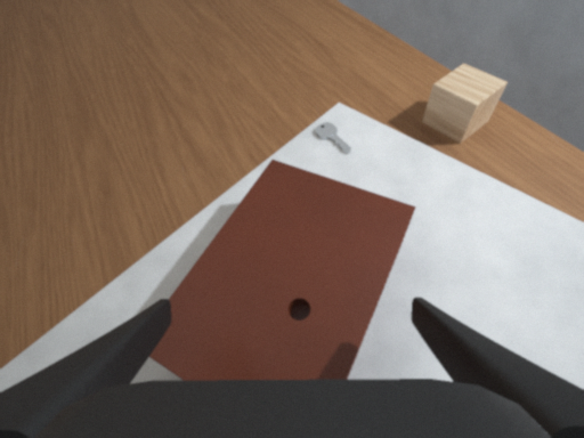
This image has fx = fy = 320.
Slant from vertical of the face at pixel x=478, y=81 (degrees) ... 90
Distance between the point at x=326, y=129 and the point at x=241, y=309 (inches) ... 8
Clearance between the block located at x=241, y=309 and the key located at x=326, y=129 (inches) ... 3
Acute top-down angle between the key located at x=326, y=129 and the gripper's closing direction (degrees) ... 58
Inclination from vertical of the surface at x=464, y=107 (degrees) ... 1
